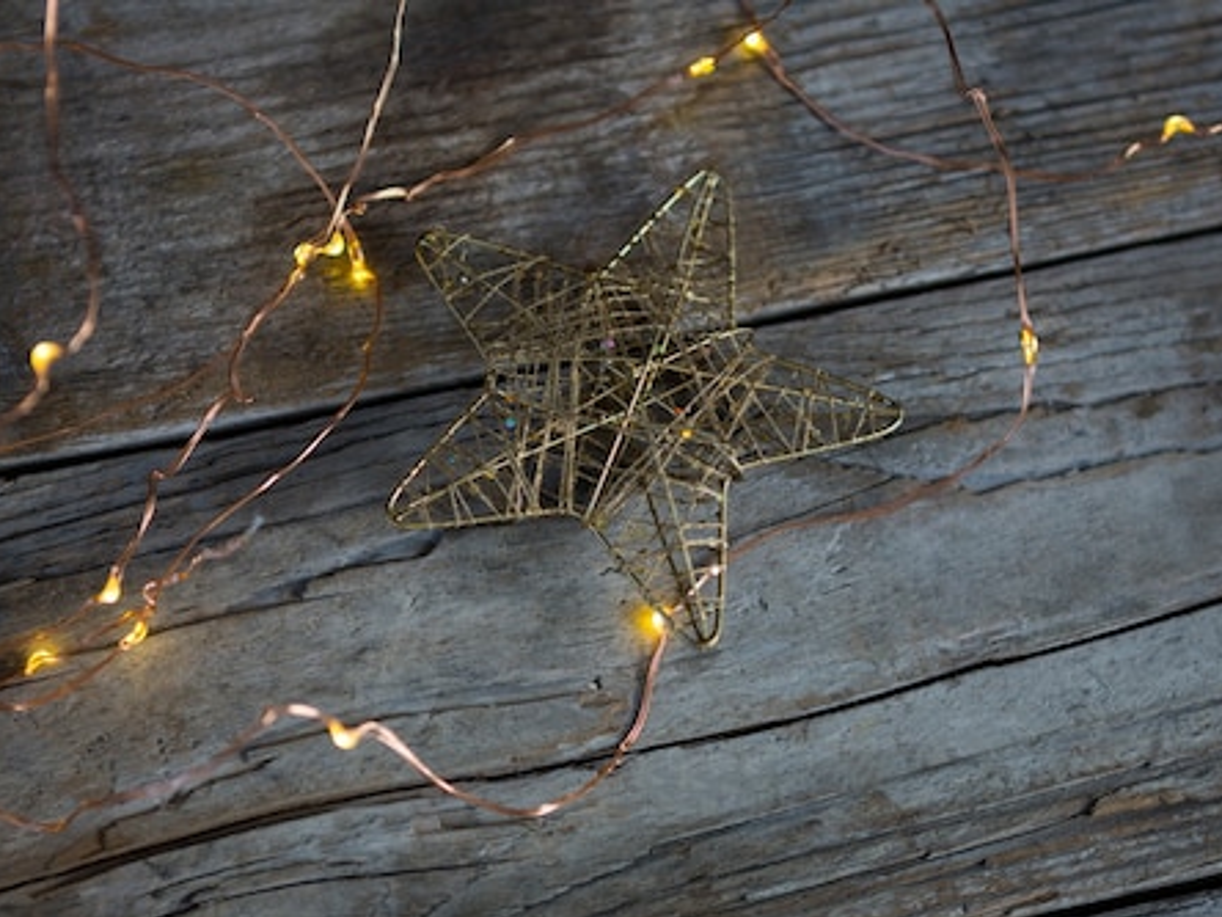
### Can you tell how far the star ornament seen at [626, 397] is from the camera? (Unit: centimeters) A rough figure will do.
55 cm or so.

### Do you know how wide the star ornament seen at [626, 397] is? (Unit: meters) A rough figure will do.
Around 0.08 m, I'd say.

